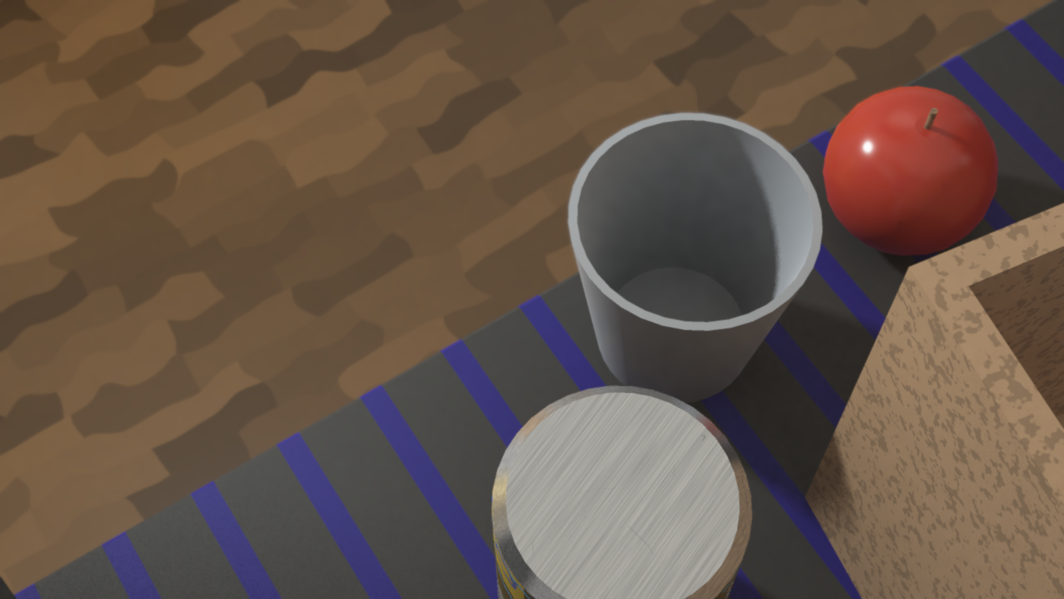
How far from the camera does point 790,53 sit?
171.9 cm

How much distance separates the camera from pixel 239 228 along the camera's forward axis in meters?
1.612

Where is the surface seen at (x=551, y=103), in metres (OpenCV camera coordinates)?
(0.022, -0.223, 1.687)

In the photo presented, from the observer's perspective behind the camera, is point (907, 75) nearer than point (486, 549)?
No

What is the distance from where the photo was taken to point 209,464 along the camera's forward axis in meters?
1.483

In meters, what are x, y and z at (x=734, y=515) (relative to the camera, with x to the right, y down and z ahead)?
(0.057, 0.061, 0.416)

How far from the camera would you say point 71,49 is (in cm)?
172.6

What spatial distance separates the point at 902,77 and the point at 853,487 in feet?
4.262

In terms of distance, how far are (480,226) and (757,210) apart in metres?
1.092

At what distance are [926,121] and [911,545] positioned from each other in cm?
16.6

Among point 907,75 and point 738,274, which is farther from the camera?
point 907,75

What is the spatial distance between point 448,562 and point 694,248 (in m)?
0.150

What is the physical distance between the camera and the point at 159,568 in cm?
52.3

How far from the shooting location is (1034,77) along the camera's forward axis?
2.040 ft

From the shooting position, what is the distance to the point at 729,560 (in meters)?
0.411

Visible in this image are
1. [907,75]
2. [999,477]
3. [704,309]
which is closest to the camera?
[999,477]

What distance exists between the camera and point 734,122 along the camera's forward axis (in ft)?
1.669

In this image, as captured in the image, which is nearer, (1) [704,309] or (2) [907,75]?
(1) [704,309]

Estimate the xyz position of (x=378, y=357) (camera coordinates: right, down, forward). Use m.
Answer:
(-0.159, 0.060, 1.538)

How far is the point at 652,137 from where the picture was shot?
0.513 m

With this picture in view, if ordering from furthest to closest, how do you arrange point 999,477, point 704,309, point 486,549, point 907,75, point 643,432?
point 907,75 → point 704,309 → point 486,549 → point 643,432 → point 999,477

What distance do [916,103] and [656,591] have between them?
0.762 ft
